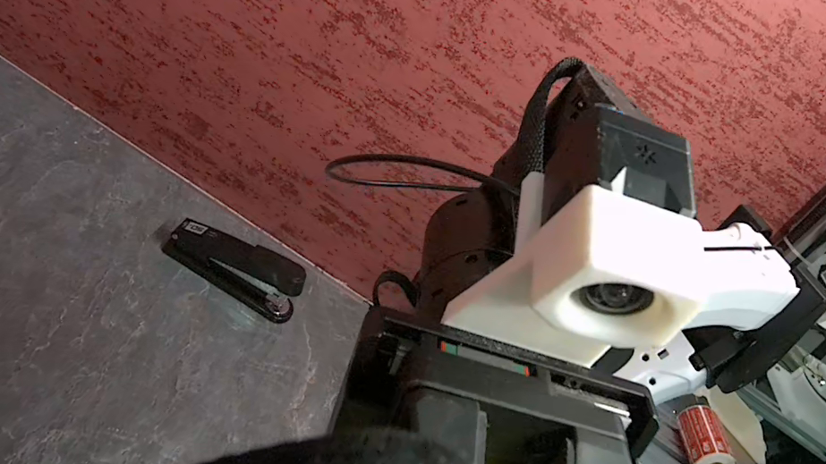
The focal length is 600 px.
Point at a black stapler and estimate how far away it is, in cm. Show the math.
Position in the image: (232, 262)
Edge pixels: (179, 225), (289, 295)
Size in the image = √((289 - 179)² + (295 - 225)²) = 130 px
Physical size ≈ 13.7 cm
Distance = focal length × physical size / size in the image = 600 × 13.7 / 130 = 63.2 cm
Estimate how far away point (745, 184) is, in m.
0.717
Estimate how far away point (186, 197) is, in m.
0.725
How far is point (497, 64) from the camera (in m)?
0.694
